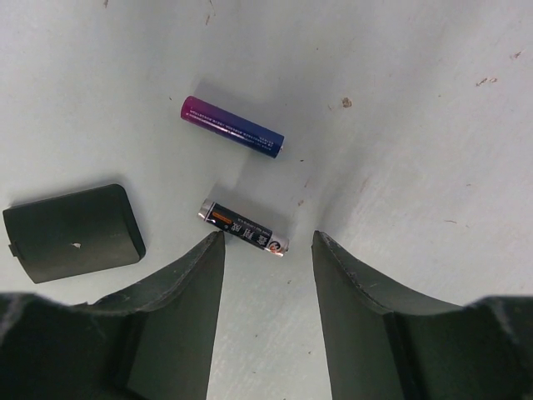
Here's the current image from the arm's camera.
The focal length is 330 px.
[INFO] claw tip to the dark battery at (215,214) distance: 26mm
[INFO] the purple battery at (201,112) camera depth: 130mm
[INFO] required lateral move for the small black cover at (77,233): left
[INFO] the purple battery at (201,112) horizontal offset from tool tip: left by 26mm
